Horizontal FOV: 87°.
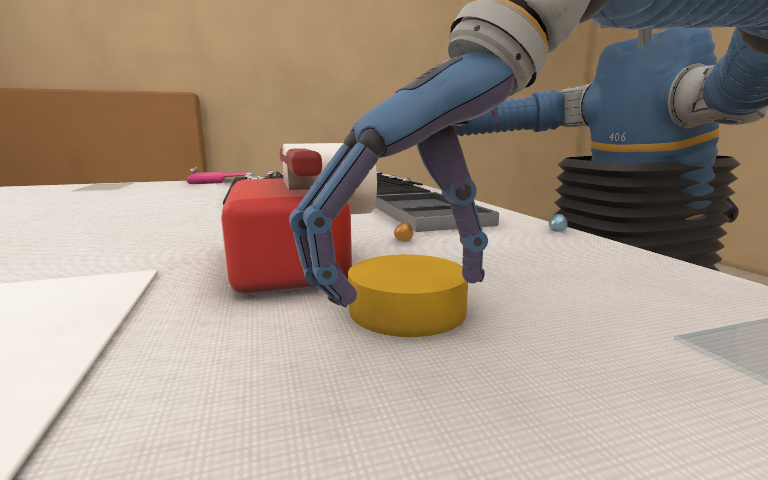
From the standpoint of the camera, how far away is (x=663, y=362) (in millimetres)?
295

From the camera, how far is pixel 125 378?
278 mm

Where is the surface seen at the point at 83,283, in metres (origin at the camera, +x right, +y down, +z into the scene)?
(-0.326, 0.047, 0.443)

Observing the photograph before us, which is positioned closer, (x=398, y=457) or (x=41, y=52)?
(x=398, y=457)

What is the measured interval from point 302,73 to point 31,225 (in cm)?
276.1

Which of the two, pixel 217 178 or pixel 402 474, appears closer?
pixel 402 474

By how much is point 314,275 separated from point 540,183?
419.1 centimetres

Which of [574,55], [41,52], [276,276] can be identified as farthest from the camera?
[574,55]

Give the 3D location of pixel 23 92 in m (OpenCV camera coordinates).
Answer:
(-2.235, -0.914, 2.531)

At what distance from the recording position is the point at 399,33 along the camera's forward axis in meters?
3.35

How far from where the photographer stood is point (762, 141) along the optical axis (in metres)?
2.63

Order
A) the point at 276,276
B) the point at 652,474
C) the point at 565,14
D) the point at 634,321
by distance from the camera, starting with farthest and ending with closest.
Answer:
1. the point at 276,276
2. the point at 634,321
3. the point at 565,14
4. the point at 652,474

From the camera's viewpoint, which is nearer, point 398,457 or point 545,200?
point 398,457

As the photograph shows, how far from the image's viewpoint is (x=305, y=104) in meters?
3.27

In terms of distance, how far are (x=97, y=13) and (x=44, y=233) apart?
2.88 m

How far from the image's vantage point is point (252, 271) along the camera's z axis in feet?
1.32

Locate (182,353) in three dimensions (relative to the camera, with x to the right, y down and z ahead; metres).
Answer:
(-0.153, 0.086, 0.310)

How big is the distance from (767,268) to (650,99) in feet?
8.05

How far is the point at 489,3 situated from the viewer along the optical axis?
9.48 inches

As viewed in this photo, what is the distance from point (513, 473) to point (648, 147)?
117.1 centimetres

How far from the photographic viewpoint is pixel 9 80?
2.69m

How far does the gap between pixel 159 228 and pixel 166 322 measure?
0.43m

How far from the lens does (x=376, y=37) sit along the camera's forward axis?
10.832ft
